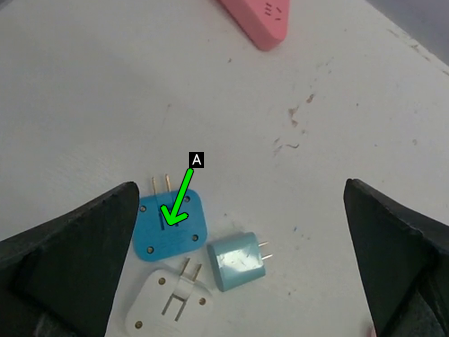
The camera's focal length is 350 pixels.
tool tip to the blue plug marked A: 18.7 cm
